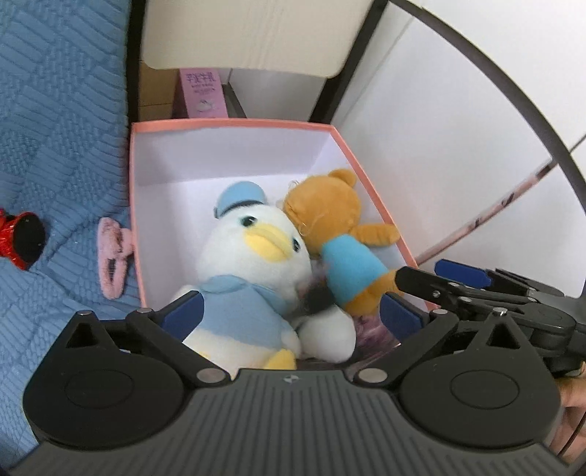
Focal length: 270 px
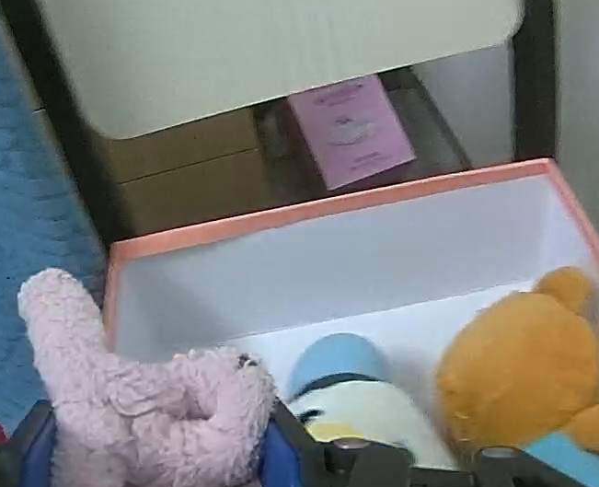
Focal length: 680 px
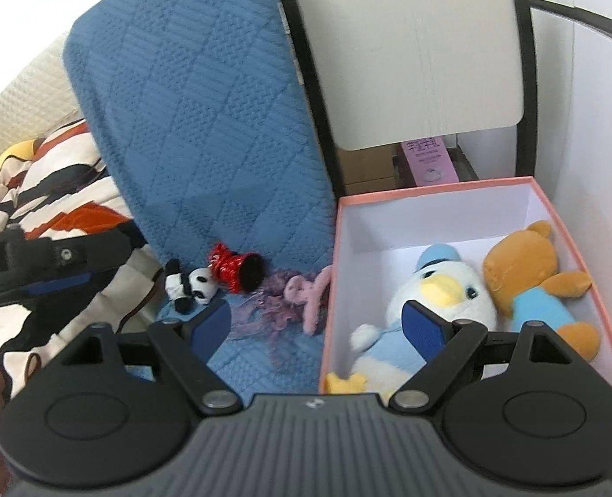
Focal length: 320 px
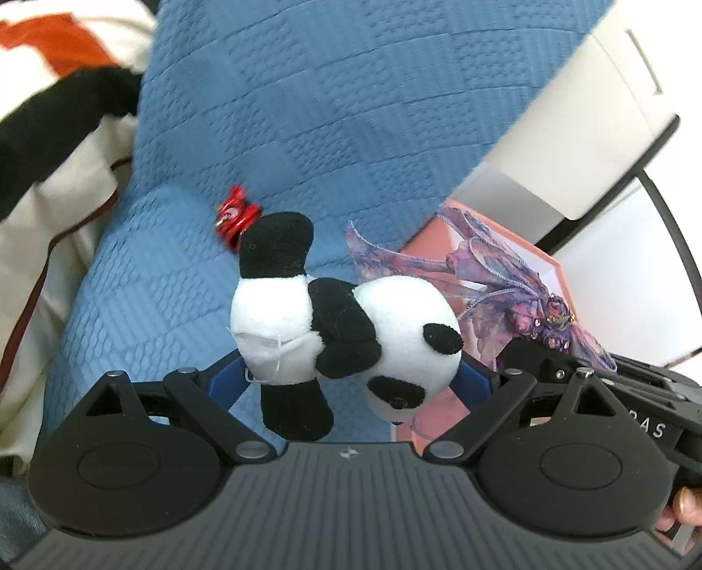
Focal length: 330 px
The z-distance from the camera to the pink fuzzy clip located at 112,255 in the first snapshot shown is 29 centimetres.
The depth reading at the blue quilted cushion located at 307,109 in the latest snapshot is 29 centimetres.
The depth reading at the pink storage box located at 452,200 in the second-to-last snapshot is 43 centimetres.
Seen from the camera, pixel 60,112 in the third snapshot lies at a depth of 98 centimetres.
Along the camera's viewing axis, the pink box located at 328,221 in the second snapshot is 43 centimetres out.
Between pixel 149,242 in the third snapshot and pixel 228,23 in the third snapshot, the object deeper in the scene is pixel 149,242 in the third snapshot.
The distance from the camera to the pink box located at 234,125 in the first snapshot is 37 centimetres.
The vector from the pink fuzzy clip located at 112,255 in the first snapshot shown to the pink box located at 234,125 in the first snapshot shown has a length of 25 centimetres.
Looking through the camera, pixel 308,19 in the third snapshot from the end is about 39 centimetres away.
